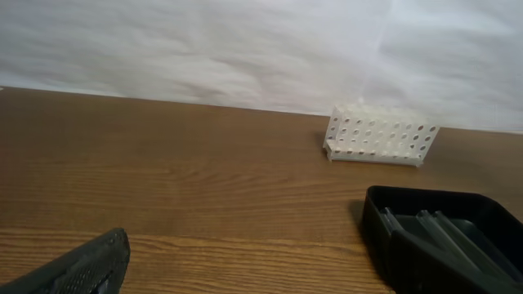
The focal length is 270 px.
You're trying to reach the translucent white rack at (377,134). Move left or right? Answer: Right.
Along the gripper's pointing direction, how far is the fingertip plane from the translucent white rack? [centimeters] Answer: 35.5 cm.
